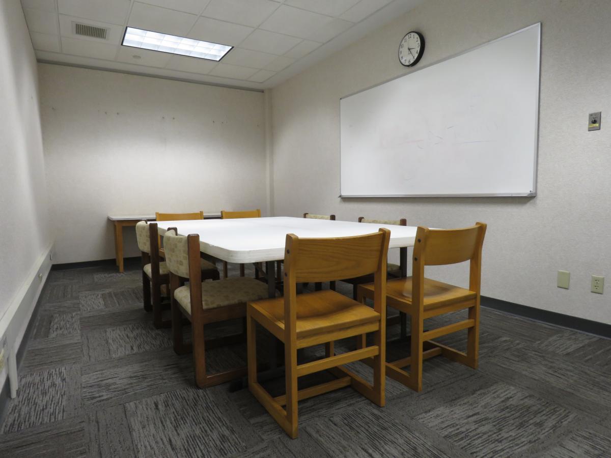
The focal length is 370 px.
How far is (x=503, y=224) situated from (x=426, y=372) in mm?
1450

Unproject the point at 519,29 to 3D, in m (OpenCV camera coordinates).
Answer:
(1.47, -1.37, 2.52)

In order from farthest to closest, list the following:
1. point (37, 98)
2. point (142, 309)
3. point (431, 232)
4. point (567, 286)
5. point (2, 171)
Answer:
point (37, 98), point (142, 309), point (567, 286), point (2, 171), point (431, 232)

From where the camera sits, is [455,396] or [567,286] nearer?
[455,396]

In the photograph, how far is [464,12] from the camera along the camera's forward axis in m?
2.86

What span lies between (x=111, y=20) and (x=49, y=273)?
2726mm

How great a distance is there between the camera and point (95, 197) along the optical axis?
4.73 meters

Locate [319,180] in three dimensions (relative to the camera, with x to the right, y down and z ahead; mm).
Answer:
(183, -629, 4793)

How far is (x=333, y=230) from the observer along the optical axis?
215cm

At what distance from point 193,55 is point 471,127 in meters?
3.24

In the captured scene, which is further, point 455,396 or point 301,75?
point 301,75

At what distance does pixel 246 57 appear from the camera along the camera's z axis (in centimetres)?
439

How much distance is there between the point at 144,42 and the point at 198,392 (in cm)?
380

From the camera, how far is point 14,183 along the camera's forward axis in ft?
7.58

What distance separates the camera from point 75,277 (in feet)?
13.6

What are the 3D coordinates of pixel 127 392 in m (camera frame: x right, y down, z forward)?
(-0.83, 0.75, 1.69)

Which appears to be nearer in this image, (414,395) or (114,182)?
(414,395)

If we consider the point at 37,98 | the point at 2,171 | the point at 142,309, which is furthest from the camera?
the point at 37,98

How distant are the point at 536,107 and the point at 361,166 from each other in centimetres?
183

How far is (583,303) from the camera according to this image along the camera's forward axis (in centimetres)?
231

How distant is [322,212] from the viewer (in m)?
4.79

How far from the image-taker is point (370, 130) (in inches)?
152

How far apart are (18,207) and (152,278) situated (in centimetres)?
97
